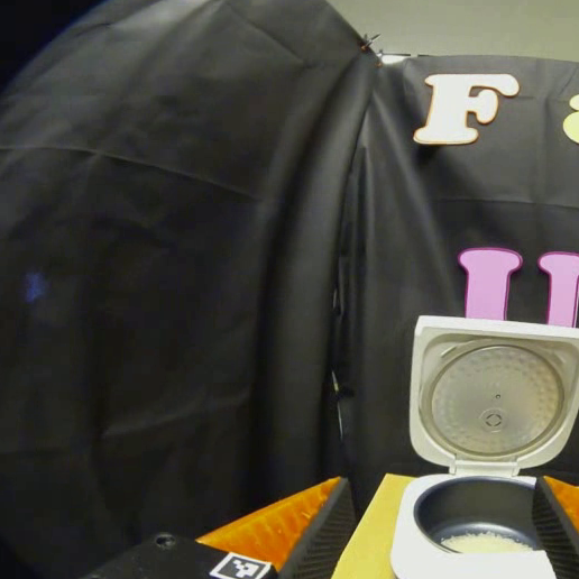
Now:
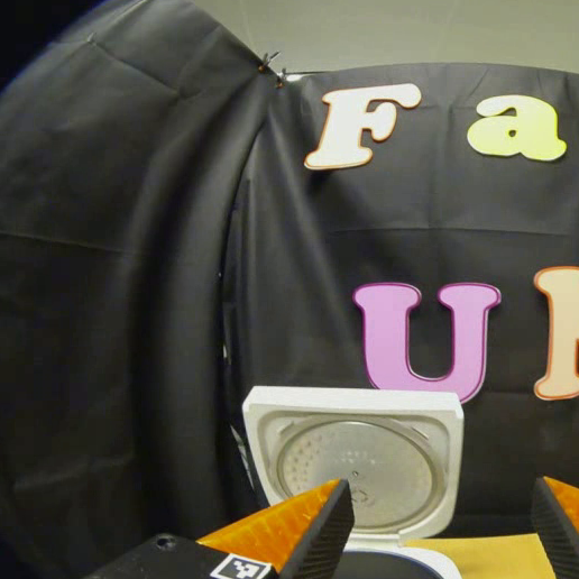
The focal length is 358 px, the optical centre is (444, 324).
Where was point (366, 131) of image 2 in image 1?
[471, 114]
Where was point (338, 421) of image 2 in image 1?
[495, 345]
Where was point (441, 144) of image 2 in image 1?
[540, 130]
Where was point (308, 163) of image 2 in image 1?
[416, 137]
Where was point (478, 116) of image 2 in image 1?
[571, 109]
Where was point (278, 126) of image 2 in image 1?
[382, 101]
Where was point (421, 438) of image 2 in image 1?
[559, 364]
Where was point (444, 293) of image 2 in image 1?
[544, 259]
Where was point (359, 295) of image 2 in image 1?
[464, 257]
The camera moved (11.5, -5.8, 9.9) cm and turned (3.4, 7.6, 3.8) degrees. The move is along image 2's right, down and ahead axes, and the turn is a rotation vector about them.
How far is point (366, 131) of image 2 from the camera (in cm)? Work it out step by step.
Match in image 1: (471, 114)
Lens distortion: too large to triangulate
Depth by eye ≈ 76.7 cm
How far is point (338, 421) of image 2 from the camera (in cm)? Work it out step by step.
Match in image 1: (495, 345)
Lens distortion: too large to triangulate
Depth by eye ≈ 33.9 cm
